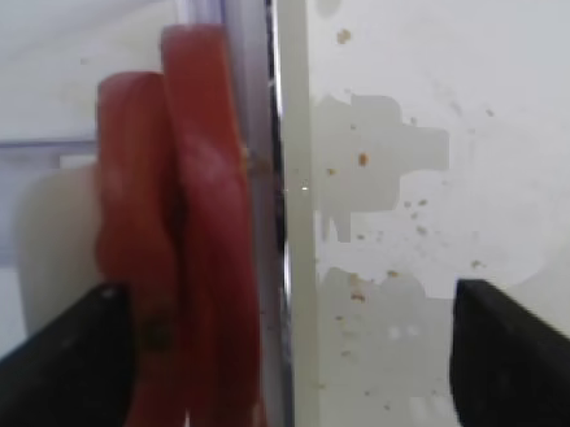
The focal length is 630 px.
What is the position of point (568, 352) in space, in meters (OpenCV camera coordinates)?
(0.040, 0.019, 0.091)

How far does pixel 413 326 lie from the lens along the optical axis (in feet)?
0.613

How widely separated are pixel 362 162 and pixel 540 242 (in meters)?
0.056

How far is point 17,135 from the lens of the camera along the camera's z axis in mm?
169

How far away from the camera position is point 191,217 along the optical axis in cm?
11.5

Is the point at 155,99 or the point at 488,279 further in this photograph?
the point at 488,279

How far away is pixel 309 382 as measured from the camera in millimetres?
192

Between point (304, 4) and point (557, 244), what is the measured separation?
9.7cm

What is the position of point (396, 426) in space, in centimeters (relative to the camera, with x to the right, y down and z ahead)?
(3.4, 6.4, 19.7)

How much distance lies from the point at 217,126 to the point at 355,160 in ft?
0.221

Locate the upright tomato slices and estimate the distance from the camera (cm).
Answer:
(186, 251), 11.8 cm

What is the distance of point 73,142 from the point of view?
170 mm

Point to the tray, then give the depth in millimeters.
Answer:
[457,158], 172 millimeters

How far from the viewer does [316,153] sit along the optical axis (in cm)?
17.1

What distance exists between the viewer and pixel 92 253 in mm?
126

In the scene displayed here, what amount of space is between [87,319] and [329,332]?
0.099 m

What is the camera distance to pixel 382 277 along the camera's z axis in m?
0.182

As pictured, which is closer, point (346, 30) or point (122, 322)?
point (122, 322)

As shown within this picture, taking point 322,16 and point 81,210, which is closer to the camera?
point 81,210
